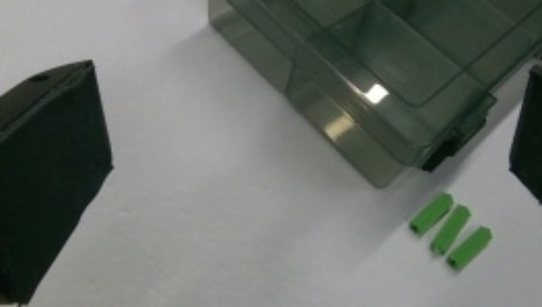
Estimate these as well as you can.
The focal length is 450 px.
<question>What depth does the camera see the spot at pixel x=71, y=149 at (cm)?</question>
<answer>roughly 8.3 centimeters</answer>
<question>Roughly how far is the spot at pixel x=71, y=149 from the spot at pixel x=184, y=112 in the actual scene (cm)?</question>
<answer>roughly 12.5 centimeters</answer>
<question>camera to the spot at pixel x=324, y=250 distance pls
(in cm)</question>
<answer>roughly 18.4 centimeters</answer>
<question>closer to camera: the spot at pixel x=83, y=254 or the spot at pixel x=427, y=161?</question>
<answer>the spot at pixel x=83, y=254</answer>
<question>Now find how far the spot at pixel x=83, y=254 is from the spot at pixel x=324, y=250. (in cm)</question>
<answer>roughly 9.2 centimeters</answer>
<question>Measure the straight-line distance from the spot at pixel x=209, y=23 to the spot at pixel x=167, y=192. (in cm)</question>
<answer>roughly 9.8 centimeters</answer>
